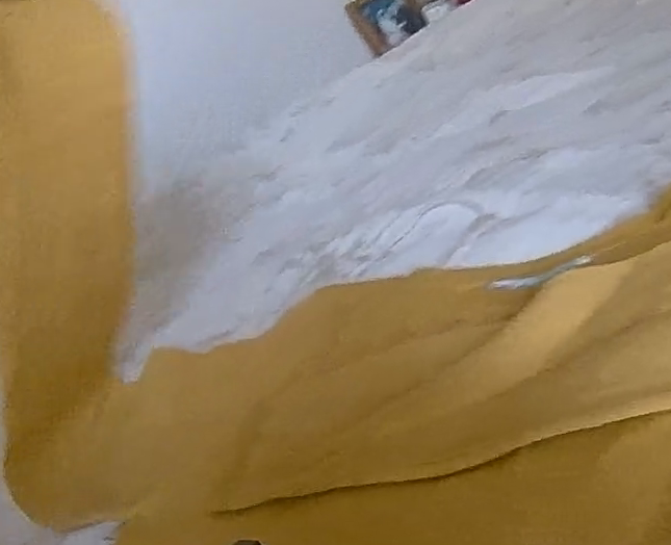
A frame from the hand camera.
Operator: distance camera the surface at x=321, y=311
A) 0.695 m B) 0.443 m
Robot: B
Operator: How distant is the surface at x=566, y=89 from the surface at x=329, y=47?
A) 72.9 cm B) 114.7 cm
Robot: B
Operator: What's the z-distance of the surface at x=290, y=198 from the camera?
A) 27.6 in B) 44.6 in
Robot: A
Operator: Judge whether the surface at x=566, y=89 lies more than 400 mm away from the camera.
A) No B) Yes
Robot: B
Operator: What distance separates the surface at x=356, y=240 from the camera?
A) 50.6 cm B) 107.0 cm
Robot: A
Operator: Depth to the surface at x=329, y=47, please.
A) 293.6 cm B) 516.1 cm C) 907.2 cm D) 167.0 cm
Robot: D
